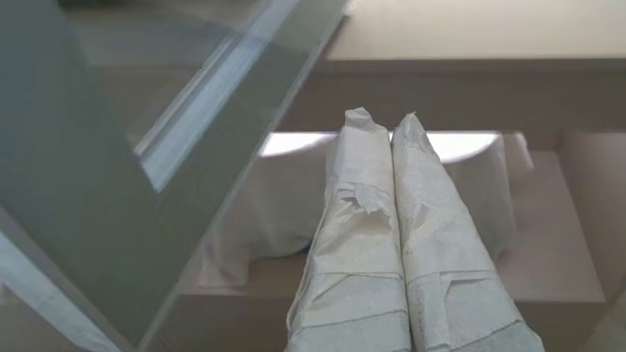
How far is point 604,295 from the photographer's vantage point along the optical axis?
77.8 centimetres

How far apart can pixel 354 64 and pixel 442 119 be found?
0.115m

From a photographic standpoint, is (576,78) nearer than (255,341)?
Yes

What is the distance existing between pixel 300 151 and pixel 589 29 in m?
0.410

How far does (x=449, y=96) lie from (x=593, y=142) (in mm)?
496

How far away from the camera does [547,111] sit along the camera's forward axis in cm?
47.0

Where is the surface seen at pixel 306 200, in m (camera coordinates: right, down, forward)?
(-0.009, 0.038, 0.771)

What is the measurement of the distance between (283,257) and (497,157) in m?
0.411

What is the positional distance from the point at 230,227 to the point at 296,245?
117 mm

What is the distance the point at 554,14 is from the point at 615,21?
0.188 feet

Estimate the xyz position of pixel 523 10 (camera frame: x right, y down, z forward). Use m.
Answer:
(0.213, -0.168, 0.472)

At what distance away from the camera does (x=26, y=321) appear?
1.003m

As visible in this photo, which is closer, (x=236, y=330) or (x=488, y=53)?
(x=488, y=53)

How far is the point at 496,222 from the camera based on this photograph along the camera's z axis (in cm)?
77.2

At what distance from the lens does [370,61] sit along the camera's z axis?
440 mm

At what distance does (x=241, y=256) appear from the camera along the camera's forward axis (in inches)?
33.74

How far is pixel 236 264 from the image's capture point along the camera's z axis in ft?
2.811

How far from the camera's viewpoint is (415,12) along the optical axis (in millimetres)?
482

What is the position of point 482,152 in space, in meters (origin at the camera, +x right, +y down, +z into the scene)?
(0.245, -0.034, 0.684)

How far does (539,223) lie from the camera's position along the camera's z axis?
2.870 ft
